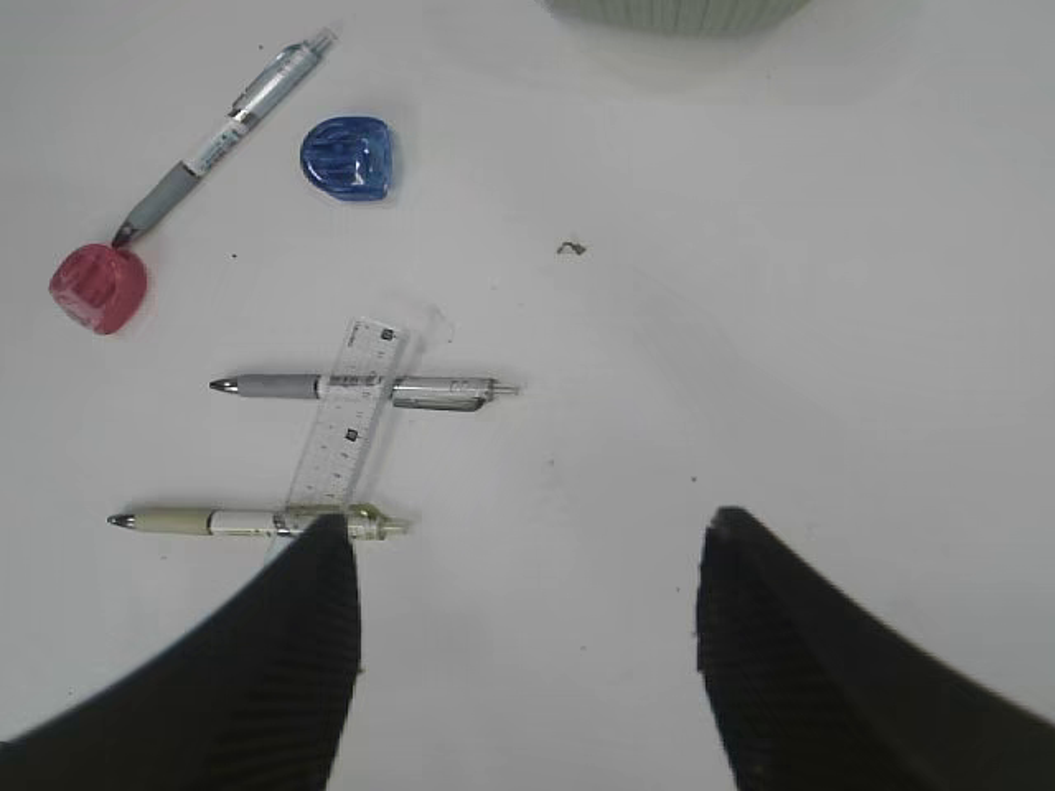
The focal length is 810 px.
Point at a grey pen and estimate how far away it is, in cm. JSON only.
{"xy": [299, 58], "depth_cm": 39.2}
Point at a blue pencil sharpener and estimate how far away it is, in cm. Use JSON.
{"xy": [346, 155], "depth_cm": 37.8}
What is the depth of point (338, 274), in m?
0.40
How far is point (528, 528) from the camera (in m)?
0.38
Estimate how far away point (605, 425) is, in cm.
37.6
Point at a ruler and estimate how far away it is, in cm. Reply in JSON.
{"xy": [356, 391], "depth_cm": 38.2}
